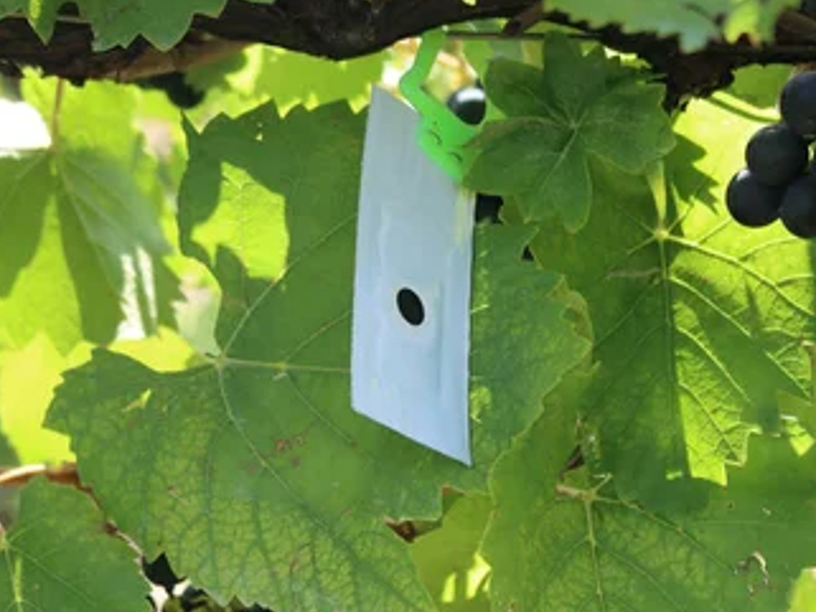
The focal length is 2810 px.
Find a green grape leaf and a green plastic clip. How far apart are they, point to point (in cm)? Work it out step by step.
Green grape leaf: at (288, 392), depth ≈ 76.8 cm
Green plastic clip: at (435, 113), depth ≈ 78.0 cm
Difference across the image ≈ 8.8 cm
Depth difference = 78.0 − 76.8 = 1.2 cm
Distance = √(difference across the image² + depth difference²) = √(8.8² + 1.2²) = 8.9 cm
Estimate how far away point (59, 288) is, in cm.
95.8
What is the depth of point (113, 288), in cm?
95.9
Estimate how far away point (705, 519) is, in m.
0.79
